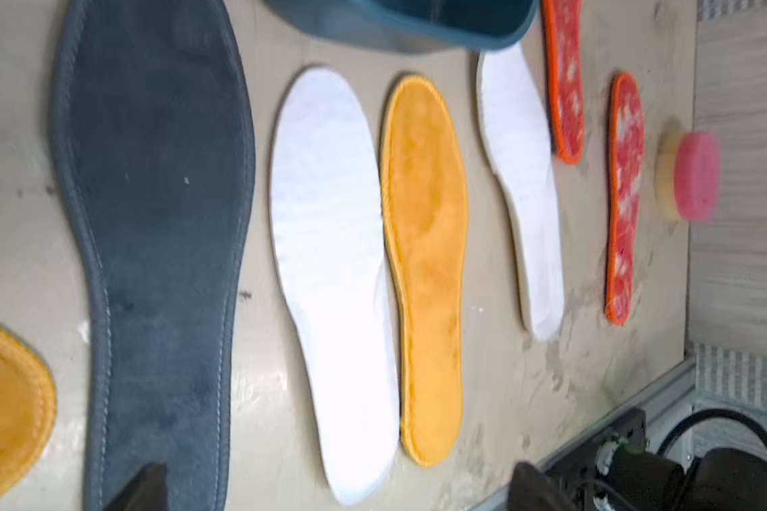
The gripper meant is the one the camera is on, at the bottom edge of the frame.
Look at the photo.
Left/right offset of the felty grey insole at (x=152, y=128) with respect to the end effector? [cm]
Left: 7.7 cm
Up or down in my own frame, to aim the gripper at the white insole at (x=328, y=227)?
Down
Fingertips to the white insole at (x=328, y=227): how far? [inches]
~6.3 in
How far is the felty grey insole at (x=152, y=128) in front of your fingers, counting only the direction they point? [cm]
~12.1 cm
